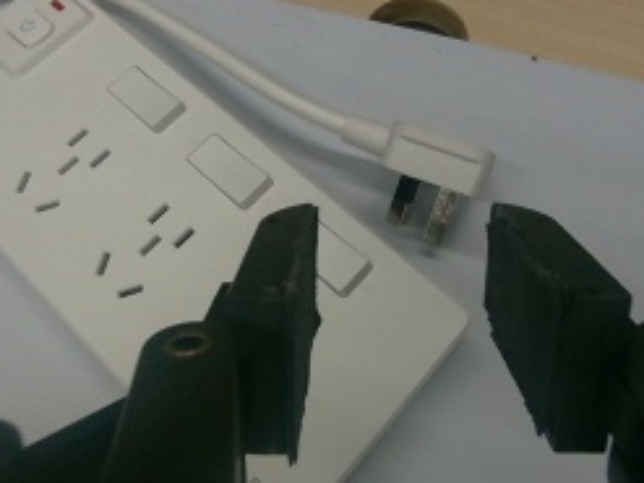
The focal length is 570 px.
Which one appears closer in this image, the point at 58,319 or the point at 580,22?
the point at 58,319

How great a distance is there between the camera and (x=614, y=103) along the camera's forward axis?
0.701 feet

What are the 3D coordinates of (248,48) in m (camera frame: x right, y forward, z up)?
(-0.030, 0.237, 0.081)

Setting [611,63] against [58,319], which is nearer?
[58,319]

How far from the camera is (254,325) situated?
2.96 inches

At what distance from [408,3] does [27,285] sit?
20.4 cm

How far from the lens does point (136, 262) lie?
0.604ft

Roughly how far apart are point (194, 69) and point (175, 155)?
0.059m

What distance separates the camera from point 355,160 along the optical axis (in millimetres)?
216

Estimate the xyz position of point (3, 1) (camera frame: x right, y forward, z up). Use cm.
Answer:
(-14.2, 25.5, 10.7)

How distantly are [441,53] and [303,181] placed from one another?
8.9 cm

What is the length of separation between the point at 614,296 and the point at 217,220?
0.135m

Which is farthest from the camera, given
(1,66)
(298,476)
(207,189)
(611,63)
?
(611,63)

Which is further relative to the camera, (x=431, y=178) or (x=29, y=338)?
(x=29, y=338)

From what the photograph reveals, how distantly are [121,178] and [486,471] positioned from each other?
5.98 inches

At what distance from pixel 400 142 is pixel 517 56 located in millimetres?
83

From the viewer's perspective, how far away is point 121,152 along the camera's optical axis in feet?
0.647

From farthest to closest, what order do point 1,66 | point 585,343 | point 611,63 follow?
point 611,63
point 1,66
point 585,343

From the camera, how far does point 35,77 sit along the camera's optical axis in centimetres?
21.1

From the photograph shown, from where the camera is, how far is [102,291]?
0.182 m

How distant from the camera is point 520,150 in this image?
0.693 ft

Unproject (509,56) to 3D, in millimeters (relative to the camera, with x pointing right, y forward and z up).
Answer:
(77, 225, 76)

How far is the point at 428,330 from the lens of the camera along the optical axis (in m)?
0.169
